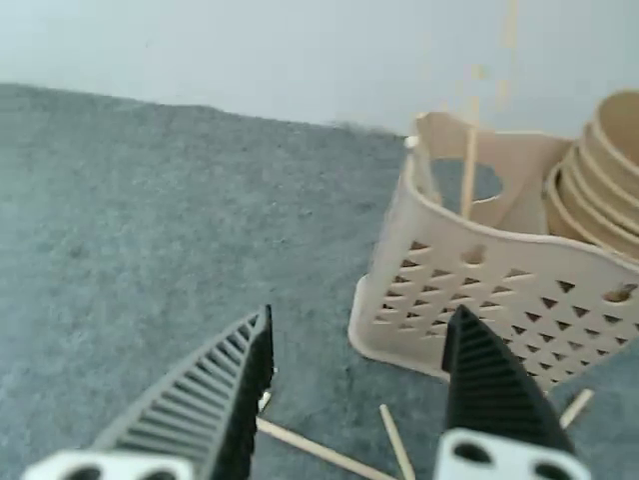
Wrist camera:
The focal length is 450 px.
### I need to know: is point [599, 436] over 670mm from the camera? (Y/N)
N

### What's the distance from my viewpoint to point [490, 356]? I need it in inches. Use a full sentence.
Point [490, 356] is at a depth of 4.0in.

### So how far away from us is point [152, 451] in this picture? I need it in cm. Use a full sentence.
The estimated depth of point [152, 451] from the camera is 7.7cm.

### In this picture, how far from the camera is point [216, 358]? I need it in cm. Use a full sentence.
Along the camera's viewing axis, point [216, 358] is 10.2cm out.

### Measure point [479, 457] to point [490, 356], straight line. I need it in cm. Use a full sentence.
In the real scene, point [479, 457] and point [490, 356] are separated by 3.3cm, point to point.

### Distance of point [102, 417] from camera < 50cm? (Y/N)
Y

